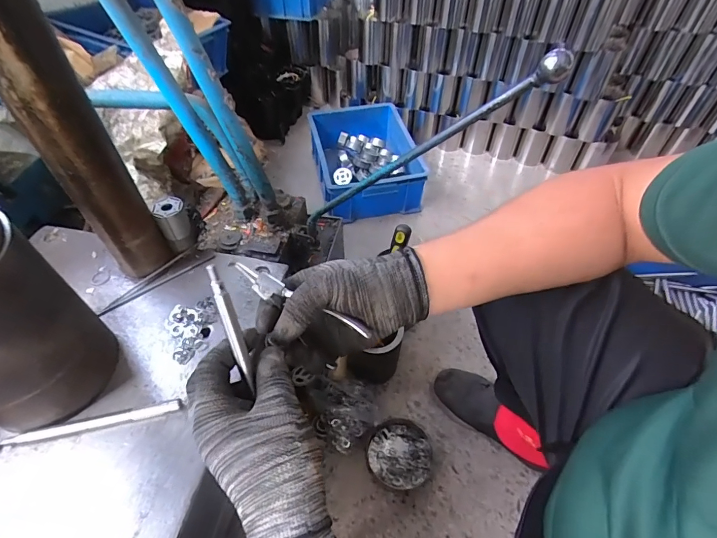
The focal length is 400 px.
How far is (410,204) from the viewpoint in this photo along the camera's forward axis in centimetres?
121.0

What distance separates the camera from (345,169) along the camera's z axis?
1179mm

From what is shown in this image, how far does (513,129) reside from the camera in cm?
128.6

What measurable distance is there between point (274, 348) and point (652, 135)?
1520 millimetres

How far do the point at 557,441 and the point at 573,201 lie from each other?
0.283 meters

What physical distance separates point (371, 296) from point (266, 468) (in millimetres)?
156

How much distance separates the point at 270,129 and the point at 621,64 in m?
1.114

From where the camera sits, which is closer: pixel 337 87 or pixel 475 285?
pixel 475 285

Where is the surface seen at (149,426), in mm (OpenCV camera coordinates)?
(-206, 155, 389)

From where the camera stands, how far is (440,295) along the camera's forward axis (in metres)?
0.385

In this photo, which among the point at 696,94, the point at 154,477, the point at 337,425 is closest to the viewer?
the point at 154,477

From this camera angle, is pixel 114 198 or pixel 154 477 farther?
pixel 114 198

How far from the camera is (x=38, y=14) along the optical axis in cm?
31.2

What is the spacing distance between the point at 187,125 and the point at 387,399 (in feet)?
2.098

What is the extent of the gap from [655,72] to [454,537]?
1.341m

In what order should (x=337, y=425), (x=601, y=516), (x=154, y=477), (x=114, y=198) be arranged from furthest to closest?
1. (x=337, y=425)
2. (x=114, y=198)
3. (x=154, y=477)
4. (x=601, y=516)

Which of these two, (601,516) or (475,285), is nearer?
(601,516)

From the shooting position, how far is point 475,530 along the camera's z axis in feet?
2.339

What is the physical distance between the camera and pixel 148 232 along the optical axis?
481 millimetres

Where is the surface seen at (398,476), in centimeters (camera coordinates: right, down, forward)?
(7.2, 38.6, 75.2)

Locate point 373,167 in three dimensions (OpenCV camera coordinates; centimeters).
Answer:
(4.2, -29.6, 117.8)

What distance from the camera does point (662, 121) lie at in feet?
4.242

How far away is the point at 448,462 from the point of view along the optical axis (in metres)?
0.781
